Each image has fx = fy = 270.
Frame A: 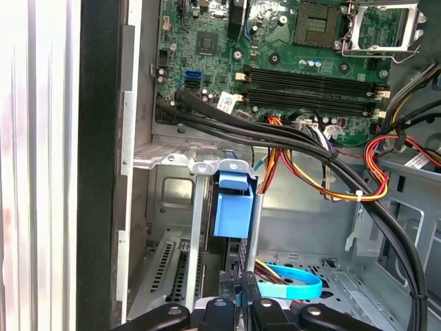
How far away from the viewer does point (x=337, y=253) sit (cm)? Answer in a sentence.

From the lens, point (x=337, y=253) is about 34 cm away.

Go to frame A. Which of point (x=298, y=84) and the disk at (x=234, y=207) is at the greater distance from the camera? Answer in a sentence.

Comparing point (x=298, y=84) with the disk at (x=234, y=207), the object at greater depth is point (x=298, y=84).

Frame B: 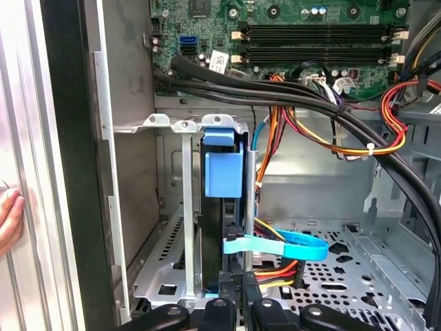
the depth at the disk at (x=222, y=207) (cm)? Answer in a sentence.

The disk at (x=222, y=207) sits 17 cm from the camera.

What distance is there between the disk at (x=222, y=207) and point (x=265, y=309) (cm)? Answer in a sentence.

The Euclidean distance from the disk at (x=222, y=207) to point (x=265, y=309) measures 7 cm.

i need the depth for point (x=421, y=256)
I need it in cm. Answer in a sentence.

Measured from the camera, point (x=421, y=256) is 23 cm away.

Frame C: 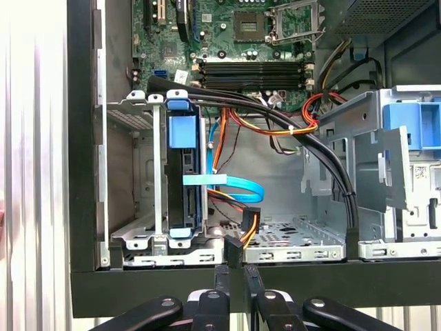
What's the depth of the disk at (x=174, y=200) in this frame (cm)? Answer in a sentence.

The depth of the disk at (x=174, y=200) is 23 cm.

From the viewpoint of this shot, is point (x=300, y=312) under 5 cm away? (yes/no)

no

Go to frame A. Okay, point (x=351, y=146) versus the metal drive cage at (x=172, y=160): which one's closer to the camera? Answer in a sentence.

Measured from the camera, the closer of point (x=351, y=146) and the metal drive cage at (x=172, y=160) is the metal drive cage at (x=172, y=160).

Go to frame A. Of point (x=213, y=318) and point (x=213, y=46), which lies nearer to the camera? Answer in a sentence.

Out of point (x=213, y=318) and point (x=213, y=46), closest to the camera is point (x=213, y=318).

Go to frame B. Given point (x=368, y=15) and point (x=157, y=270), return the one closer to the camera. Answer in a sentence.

The nearer to the camera, of point (x=368, y=15) and point (x=157, y=270), is point (x=157, y=270).

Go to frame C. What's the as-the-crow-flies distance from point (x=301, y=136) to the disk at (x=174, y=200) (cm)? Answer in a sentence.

A string stretched from point (x=301, y=136) to the disk at (x=174, y=200) would measure 15 cm.

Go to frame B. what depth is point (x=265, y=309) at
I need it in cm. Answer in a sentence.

The z-distance from the camera to point (x=265, y=309) is 11 cm.

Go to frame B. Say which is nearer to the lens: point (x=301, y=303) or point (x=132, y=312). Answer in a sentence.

Of point (x=301, y=303) and point (x=132, y=312), the camera is closer to point (x=132, y=312).

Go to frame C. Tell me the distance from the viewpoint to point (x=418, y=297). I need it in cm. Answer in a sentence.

Point (x=418, y=297) lies at roughly 21 cm from the camera.

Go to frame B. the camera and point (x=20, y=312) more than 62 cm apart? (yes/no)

no

